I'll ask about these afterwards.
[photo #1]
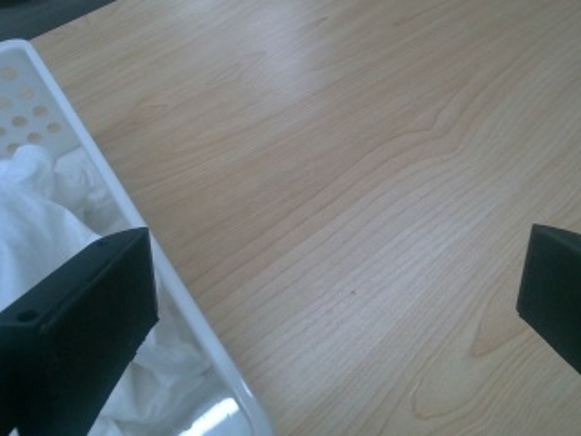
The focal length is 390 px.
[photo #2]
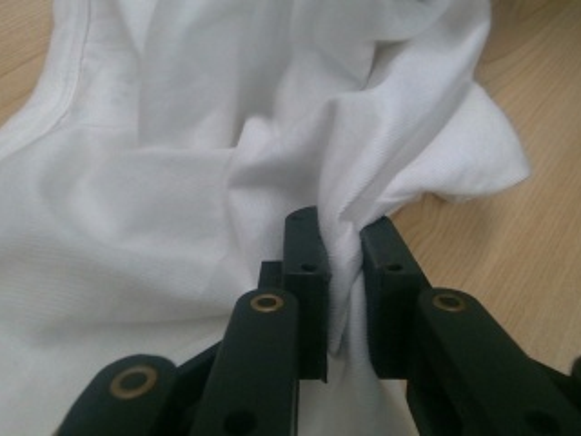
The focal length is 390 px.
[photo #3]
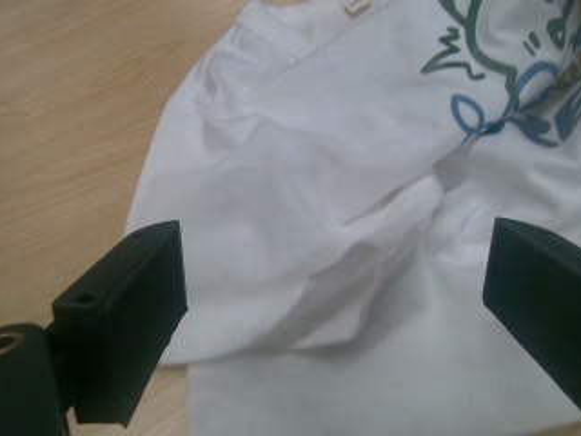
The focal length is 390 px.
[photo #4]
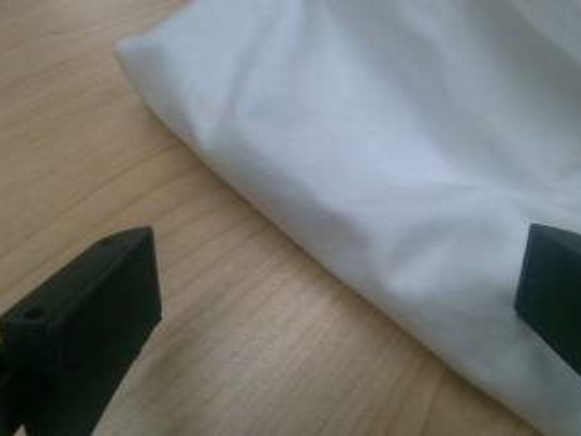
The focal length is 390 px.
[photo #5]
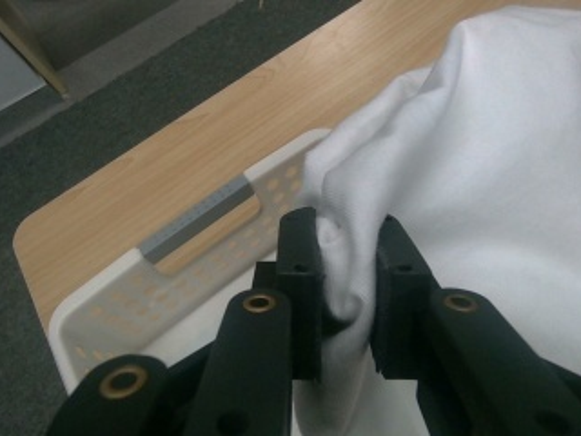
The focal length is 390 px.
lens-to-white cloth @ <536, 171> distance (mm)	96
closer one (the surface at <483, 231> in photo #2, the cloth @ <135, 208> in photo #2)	cloth @ <135, 208> in photo #2
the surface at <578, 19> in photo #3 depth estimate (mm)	160
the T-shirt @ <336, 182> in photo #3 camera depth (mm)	174
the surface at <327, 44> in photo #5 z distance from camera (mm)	407
